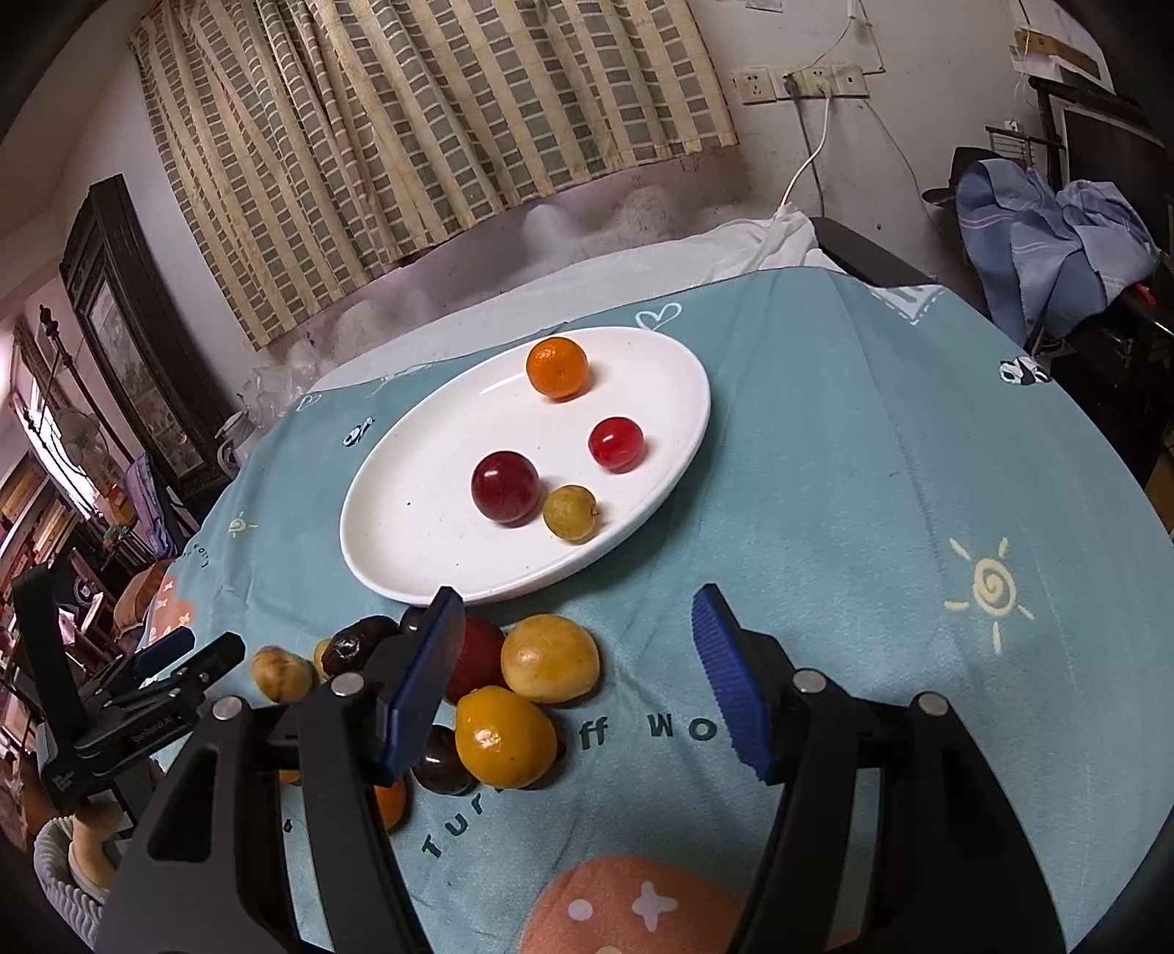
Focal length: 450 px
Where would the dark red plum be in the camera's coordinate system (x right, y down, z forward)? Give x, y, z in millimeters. (-41, 4, 240)
